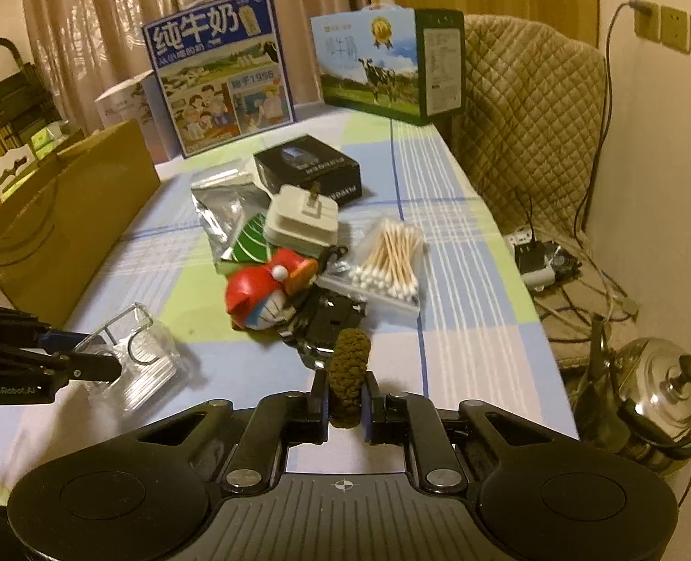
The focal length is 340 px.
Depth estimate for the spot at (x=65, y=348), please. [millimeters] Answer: 189 mm
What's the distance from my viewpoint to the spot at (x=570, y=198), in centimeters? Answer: 71.2 cm
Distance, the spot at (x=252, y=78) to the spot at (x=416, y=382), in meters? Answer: 0.562 m
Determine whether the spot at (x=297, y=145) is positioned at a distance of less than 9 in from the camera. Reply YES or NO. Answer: NO
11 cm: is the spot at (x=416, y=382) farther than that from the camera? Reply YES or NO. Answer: YES
